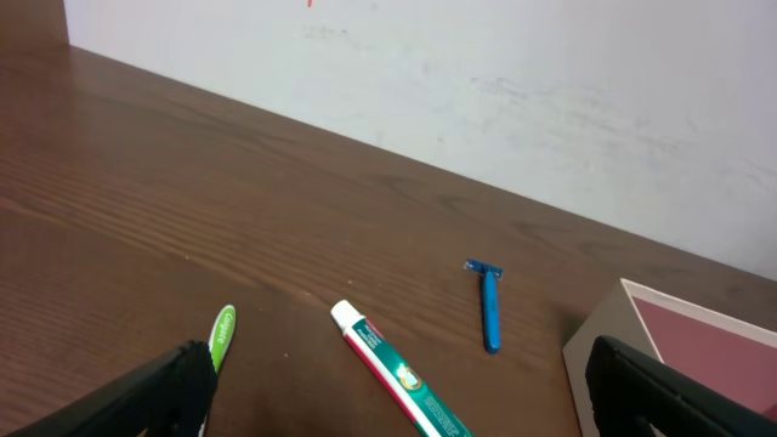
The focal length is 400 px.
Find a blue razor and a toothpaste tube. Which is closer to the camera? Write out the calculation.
Blue razor: at (492, 272), depth ≈ 40.3 cm
Toothpaste tube: at (425, 408), depth ≈ 25.4 cm
Compare the depths: 25.4 < 40.3
Closer: toothpaste tube
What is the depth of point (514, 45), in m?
0.518
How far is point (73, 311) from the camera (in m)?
0.253
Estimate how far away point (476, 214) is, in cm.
52.6
